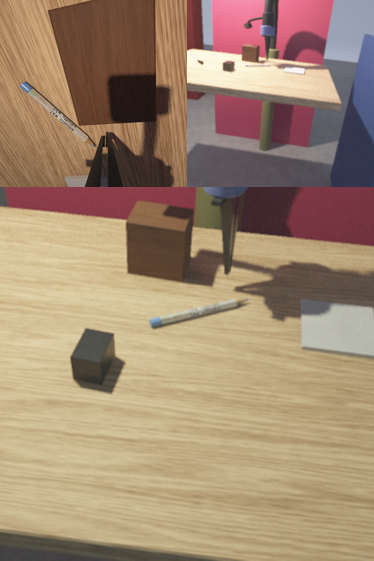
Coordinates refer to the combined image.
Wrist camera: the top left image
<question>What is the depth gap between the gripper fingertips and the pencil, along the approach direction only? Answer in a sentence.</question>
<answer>The approach-axis offset between the TCP and the pencil is 2.0 cm.</answer>
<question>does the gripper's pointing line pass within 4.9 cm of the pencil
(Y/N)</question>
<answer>N</answer>
